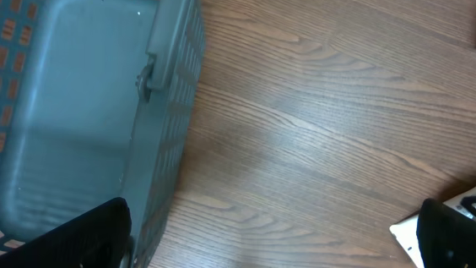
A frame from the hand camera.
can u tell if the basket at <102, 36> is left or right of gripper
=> left
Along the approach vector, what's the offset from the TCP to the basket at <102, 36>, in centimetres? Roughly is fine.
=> 34
